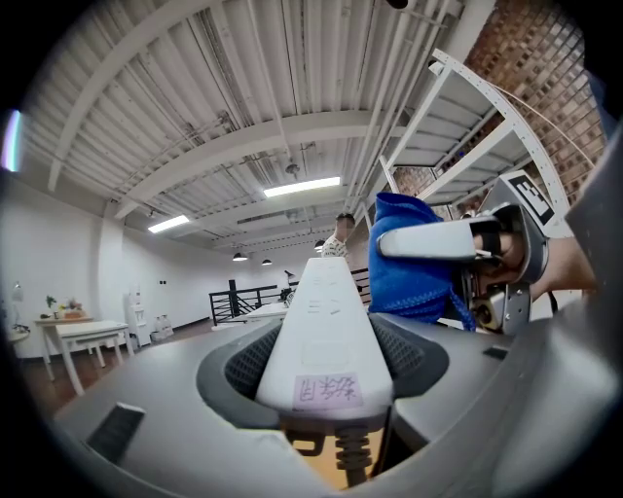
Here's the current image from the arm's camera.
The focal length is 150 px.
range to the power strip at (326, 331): 3 in
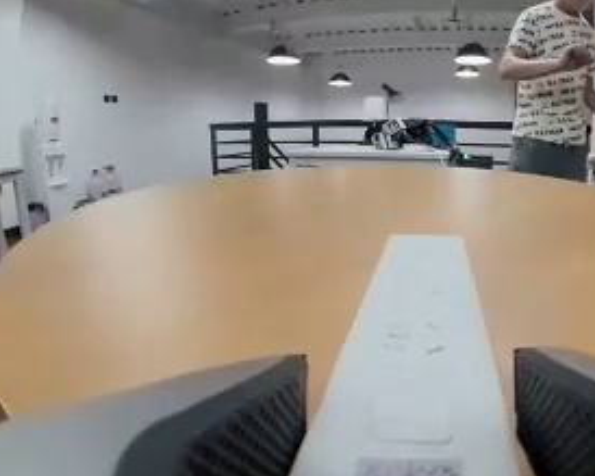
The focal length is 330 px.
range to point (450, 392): 3 in
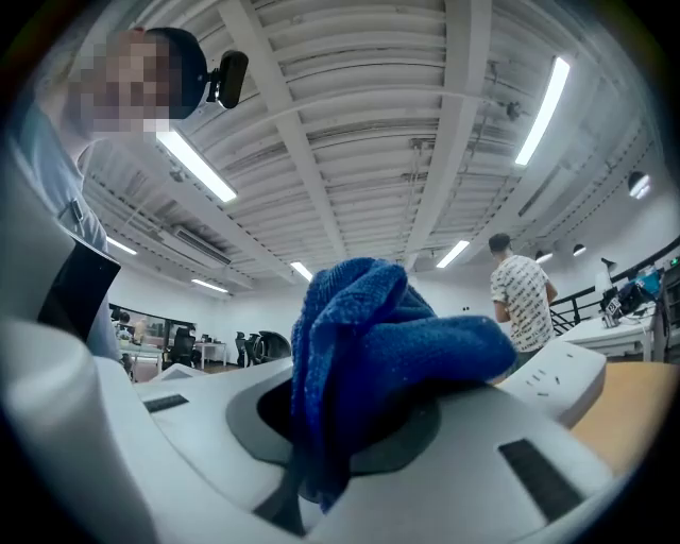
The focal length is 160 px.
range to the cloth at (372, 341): 3 in
